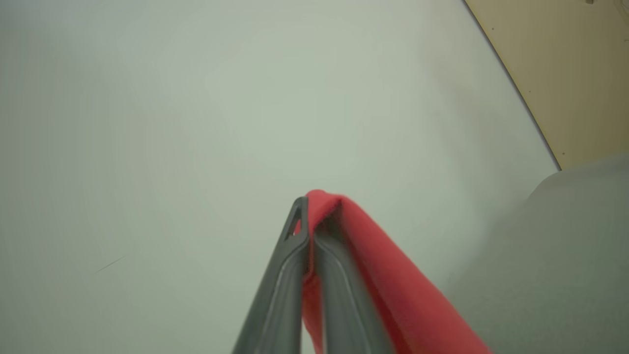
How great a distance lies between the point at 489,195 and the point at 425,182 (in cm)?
40.8

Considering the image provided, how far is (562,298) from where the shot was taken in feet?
1.433

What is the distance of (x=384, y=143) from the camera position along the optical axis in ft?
3.186

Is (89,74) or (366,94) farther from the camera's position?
(366,94)

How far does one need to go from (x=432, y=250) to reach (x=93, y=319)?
107.5cm

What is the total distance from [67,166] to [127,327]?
1.399 feet

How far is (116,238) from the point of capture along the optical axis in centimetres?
59.9

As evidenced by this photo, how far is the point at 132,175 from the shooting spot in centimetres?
64.1

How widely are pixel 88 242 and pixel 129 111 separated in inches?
13.80

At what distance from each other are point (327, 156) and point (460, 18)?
4.161 ft

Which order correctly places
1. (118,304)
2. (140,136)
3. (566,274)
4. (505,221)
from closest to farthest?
(566,274) → (118,304) → (140,136) → (505,221)

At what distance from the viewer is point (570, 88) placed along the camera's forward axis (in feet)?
3.950

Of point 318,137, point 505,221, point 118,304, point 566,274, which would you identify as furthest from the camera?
point 505,221

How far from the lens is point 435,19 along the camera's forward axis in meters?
1.278

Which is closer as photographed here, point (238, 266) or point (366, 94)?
point (238, 266)

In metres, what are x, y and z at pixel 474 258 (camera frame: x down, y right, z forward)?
(0.380, 0.704, 1.038)

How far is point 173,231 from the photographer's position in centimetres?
65.2

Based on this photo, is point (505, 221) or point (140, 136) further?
point (505, 221)

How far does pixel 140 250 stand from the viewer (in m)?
0.614

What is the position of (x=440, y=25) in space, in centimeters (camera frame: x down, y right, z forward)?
(-78.9, 68.6, 128.0)

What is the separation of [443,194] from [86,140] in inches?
48.97

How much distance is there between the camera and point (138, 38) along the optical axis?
683mm

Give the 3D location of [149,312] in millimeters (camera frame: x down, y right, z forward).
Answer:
(352, -407, 591)
